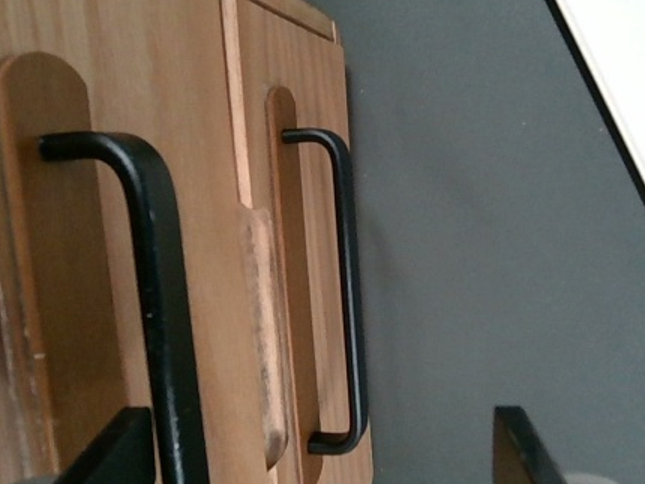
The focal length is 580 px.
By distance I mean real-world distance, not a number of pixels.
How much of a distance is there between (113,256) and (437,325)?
0.286m

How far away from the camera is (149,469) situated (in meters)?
0.143

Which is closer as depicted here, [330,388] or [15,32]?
[15,32]

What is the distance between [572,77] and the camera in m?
0.353

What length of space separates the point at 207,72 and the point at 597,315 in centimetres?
29.3

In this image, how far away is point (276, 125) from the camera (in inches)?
10.90

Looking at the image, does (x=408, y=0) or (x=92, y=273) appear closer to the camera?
(x=92, y=273)

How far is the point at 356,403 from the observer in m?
0.295

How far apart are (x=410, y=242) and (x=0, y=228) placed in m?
0.304

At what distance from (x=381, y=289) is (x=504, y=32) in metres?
0.197

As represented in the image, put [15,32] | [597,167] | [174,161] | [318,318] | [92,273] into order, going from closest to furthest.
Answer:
[15,32] → [92,273] → [174,161] → [318,318] → [597,167]

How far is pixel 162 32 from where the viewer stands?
0.203m

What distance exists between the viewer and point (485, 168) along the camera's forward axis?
38.2 centimetres

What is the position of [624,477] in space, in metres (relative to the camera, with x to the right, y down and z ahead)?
(0.206, 0.160, 0.386)

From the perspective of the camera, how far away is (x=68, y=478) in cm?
11.4

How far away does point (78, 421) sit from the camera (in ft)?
0.518

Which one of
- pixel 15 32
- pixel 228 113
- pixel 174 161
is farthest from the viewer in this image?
pixel 228 113

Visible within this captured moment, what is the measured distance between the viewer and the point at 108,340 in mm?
170

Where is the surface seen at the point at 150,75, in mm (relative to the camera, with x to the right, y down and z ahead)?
(-58, -56, 196)

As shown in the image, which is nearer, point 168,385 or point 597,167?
point 168,385

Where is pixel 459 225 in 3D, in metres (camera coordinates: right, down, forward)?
(0.095, -0.012, 0.395)

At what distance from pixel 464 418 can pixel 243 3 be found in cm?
31.9

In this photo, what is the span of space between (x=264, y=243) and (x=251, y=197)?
0.025 meters
